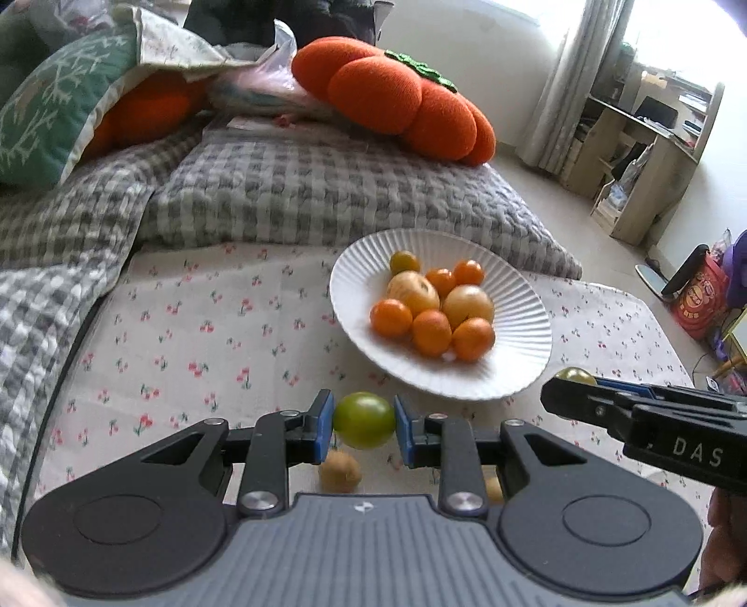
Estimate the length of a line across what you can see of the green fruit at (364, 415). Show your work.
Physical span ≈ 2.5 cm
Endpoints: (364, 391), (364, 449)
Span in the image = 449 − 391 = 58 px
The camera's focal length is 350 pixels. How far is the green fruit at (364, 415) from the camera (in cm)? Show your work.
Distance = focal length × physical span / span in the image = 350 × 2.5 / 58 = 15.1 cm
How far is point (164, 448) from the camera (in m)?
0.08
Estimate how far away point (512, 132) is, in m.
2.06
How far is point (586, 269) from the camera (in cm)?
127.9
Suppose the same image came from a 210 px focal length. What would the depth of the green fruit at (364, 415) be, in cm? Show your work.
Distance = focal length × physical span / span in the image = 210 × 2.5 / 58 = 9.1 cm
